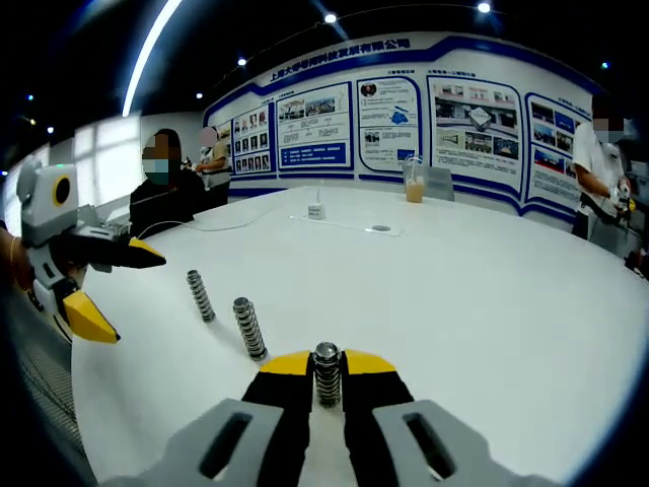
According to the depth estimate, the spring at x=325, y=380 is 105 millimeters from the camera.
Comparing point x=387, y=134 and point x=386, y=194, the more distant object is point x=387, y=134.
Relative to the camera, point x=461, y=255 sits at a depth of 330 millimeters.
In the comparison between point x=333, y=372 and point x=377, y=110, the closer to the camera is point x=333, y=372.
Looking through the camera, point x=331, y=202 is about 752 millimeters away.
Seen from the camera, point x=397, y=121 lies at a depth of 1776 millimeters.
